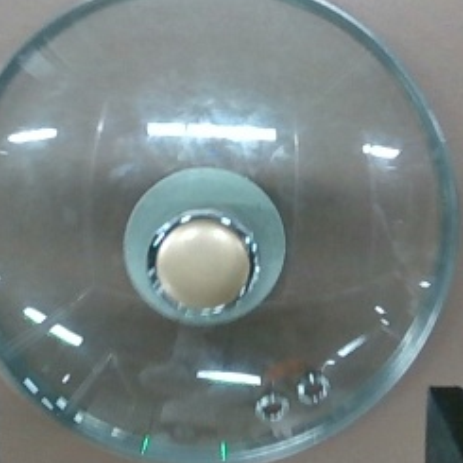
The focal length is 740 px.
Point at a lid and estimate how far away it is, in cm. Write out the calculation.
Position in the image: (46, 214)
Opposite edges: (75, 5), (332, 433)
Size in the image = sqrt((332 - 75)^2 + (433 - 5)^2) = 499 px
True size ≈ 24.2 cm
Distance from the camera = focal length * true size / size in the image = 740 * 24.2 / 499 = 35.9 cm
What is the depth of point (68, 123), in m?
0.34
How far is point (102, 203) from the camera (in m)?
0.35
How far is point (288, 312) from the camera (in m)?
0.35
